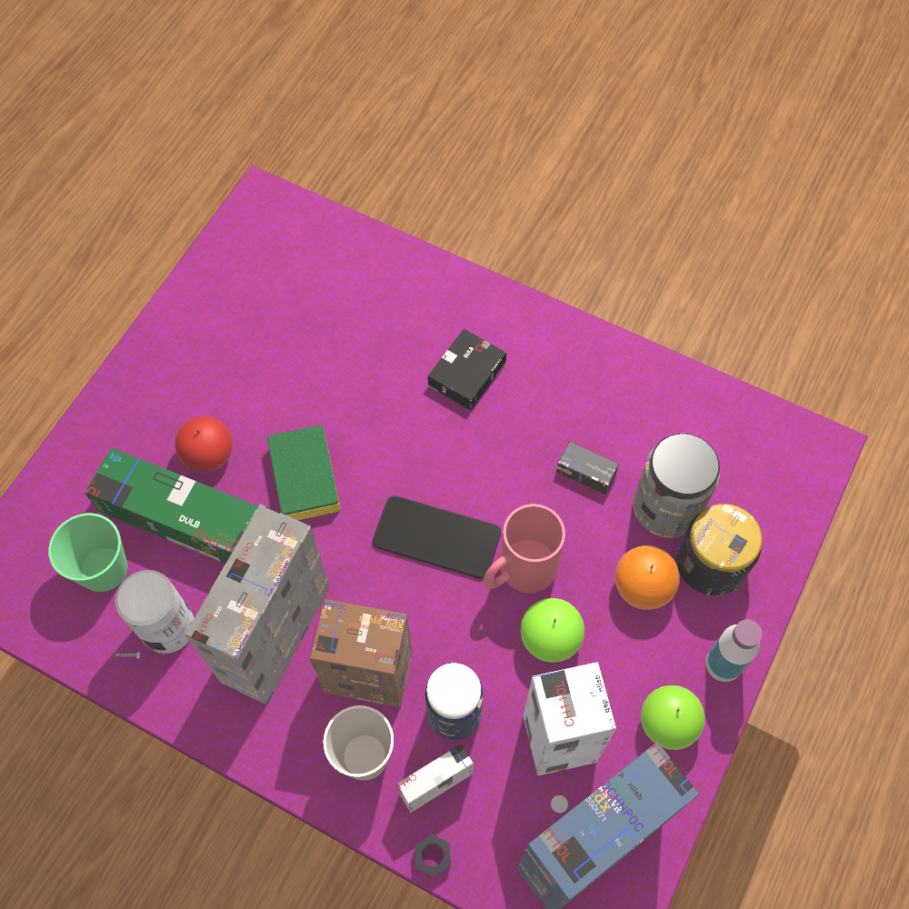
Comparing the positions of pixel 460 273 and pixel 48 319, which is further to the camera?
pixel 48 319

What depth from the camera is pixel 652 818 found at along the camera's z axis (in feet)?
3.60

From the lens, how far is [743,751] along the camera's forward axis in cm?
196.9

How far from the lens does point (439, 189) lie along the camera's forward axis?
8.101 feet

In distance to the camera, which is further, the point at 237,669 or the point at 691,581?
the point at 691,581

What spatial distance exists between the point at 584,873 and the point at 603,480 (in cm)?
52.9

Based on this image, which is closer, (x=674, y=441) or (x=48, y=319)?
(x=674, y=441)

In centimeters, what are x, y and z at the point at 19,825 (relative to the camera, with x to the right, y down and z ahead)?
(-71.9, 61.4, 192.2)

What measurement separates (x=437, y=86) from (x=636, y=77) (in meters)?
0.45

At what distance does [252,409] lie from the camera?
154.1 cm

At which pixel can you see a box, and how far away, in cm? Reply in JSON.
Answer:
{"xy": [362, 653], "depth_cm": 124.2}

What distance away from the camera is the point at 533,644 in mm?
1351

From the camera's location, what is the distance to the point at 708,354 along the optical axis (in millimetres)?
2296

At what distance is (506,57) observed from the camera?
2624 mm

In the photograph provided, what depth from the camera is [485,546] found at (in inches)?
57.05

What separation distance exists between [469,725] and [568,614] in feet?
0.57

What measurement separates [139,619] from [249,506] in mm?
198

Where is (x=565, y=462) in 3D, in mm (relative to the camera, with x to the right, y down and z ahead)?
(141, 10, 1475)
